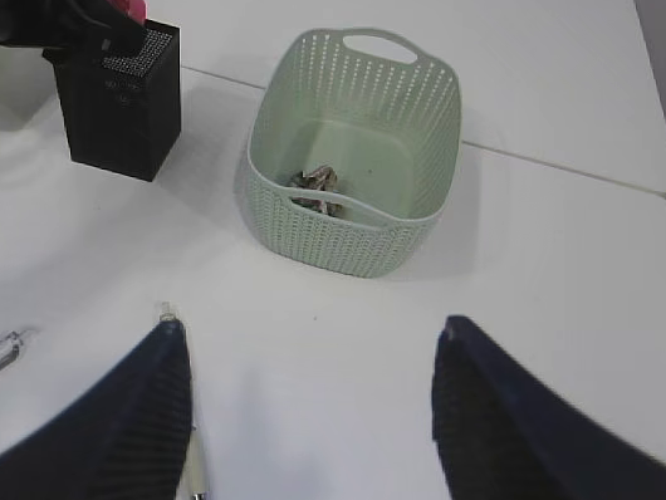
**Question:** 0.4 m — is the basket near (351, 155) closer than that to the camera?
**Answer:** No

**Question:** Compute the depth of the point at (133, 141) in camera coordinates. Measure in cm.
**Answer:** ~48.1 cm

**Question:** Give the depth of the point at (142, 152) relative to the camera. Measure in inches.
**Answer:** ~19.3 in

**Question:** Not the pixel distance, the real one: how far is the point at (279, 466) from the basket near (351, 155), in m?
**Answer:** ~0.290 m

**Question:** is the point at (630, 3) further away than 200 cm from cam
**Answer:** No

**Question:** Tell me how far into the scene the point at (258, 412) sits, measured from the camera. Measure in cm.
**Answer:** ~41.2 cm

